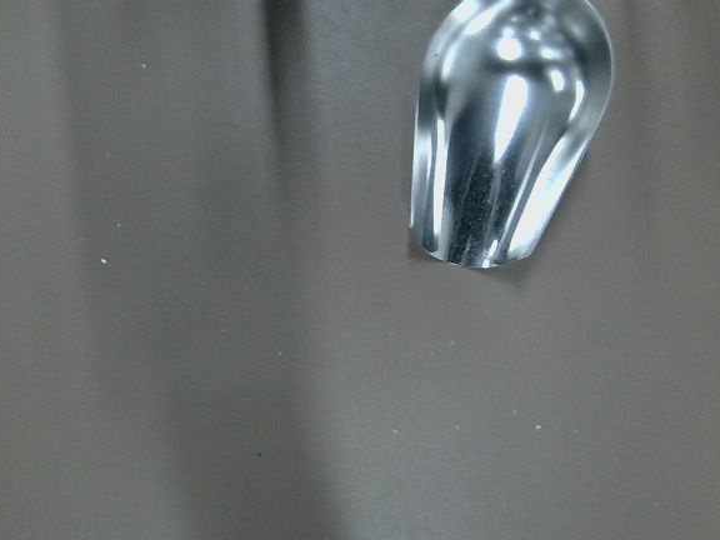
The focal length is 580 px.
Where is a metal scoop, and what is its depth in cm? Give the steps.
Position in the image: (519, 71)
Edges: (417, 125), (590, 138)
Span in the image = √((590 − 417)² + (138 − 125)²) = 173 px
Physical span ≈ 9.2 cm
Distance = focal length × physical span ÷ span in the image = 580 × 9.2 ÷ 173 = 30.8 cm
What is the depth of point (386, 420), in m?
0.338
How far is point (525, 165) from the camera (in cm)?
31.2
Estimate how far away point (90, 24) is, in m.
0.342
